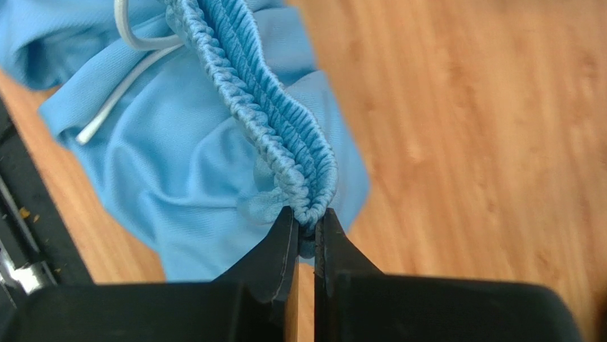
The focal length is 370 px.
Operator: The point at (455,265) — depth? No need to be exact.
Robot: about 38 cm
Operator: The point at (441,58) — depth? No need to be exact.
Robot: about 35 cm
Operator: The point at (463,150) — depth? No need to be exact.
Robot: about 37 cm
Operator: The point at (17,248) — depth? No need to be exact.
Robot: about 25 cm
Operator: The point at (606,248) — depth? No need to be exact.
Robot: about 46 cm
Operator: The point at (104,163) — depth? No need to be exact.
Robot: about 25 cm
